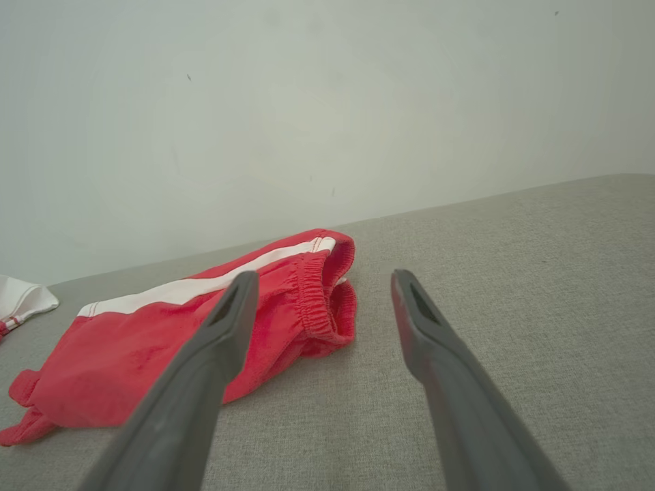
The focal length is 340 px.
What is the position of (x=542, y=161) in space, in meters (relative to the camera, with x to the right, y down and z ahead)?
(0.352, -0.138, 0.535)

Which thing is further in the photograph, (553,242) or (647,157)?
(647,157)

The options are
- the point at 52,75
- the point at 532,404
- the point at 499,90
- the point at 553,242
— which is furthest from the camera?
the point at 52,75

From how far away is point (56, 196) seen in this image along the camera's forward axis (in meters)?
0.657

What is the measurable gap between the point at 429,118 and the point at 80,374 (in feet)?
1.738

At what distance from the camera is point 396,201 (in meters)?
0.593

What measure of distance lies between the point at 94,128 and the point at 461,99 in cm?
62.2

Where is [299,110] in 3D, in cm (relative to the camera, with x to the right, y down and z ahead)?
(-4.5, -21.7, 53.9)

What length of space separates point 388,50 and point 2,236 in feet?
2.850

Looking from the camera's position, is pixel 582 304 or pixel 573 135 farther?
pixel 573 135

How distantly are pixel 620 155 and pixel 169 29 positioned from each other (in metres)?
0.739

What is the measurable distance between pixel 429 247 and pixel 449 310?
0.096 metres

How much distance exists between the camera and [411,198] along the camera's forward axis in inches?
23.14

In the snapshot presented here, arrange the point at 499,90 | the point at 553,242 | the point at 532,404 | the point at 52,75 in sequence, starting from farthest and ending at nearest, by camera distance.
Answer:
the point at 52,75, the point at 499,90, the point at 553,242, the point at 532,404

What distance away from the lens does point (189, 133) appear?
57.4 cm

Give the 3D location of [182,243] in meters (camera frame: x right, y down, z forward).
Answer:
(-0.290, -0.003, 0.677)

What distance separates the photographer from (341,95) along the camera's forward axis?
1.714 feet

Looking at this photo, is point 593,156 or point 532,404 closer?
point 532,404

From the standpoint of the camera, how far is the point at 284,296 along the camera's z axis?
0.692 ft

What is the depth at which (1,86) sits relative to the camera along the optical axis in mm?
572

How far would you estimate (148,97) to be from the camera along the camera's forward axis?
1.820 ft

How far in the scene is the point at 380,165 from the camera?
0.567 meters

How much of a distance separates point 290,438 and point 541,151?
22.09 inches
